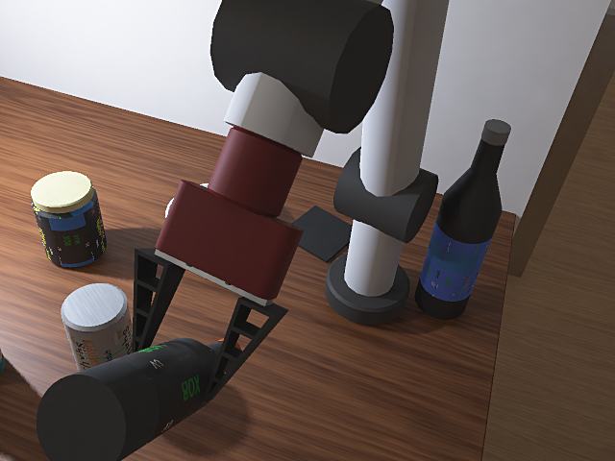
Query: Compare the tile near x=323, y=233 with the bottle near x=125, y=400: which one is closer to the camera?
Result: The bottle
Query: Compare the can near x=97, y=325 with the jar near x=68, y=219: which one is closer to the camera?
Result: The can
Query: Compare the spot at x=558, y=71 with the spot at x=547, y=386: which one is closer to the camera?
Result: The spot at x=558, y=71
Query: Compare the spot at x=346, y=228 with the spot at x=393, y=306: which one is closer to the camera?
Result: The spot at x=393, y=306
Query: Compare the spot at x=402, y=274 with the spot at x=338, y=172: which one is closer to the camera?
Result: The spot at x=402, y=274
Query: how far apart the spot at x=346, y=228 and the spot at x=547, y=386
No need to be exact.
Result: 1.13 meters
